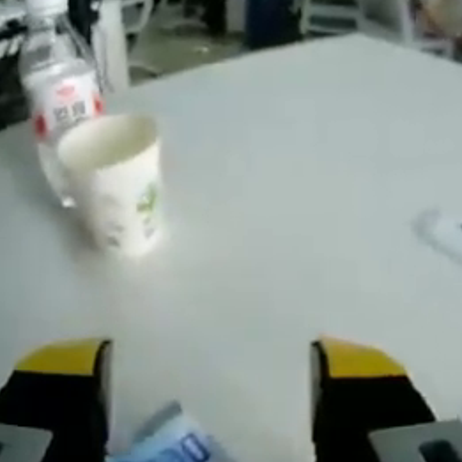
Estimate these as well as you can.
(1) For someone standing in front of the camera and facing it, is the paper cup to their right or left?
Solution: right
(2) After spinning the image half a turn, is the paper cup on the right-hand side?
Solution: yes
